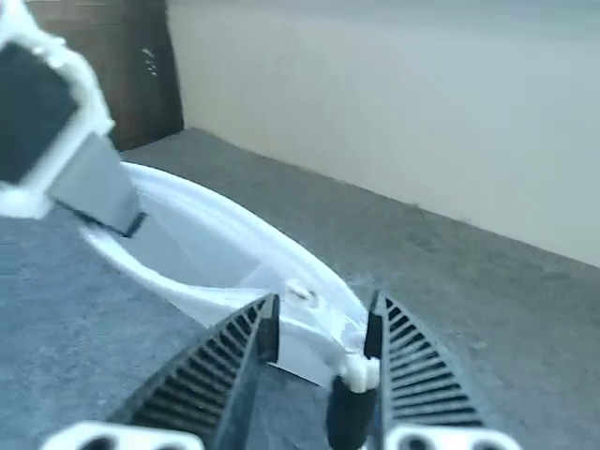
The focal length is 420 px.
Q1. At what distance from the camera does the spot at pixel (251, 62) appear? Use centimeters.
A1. 56.4

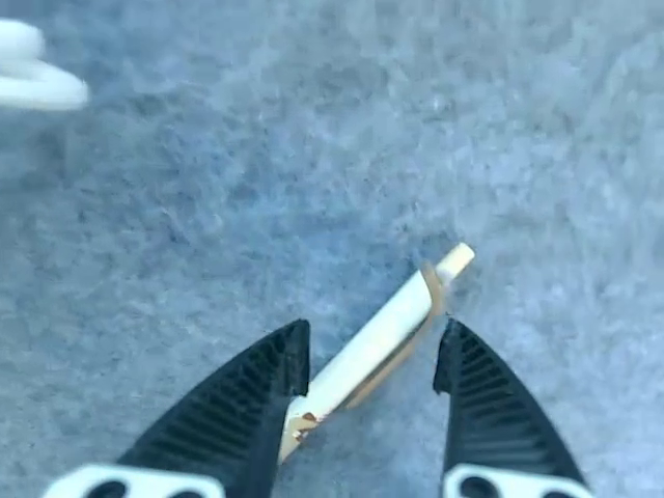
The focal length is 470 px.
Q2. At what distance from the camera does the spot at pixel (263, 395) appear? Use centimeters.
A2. 10.0

